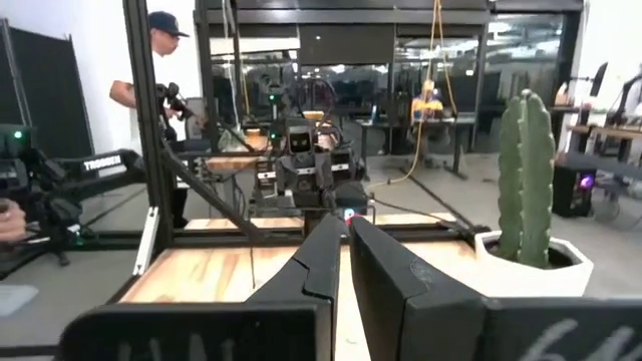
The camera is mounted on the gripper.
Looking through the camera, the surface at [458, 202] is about 3.4 m away.
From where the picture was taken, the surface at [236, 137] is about 1.9 m away.
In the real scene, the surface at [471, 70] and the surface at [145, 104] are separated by 4.8 m, point to point.
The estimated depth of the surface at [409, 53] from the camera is 4.3 m.
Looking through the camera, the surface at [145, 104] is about 0.7 m away.
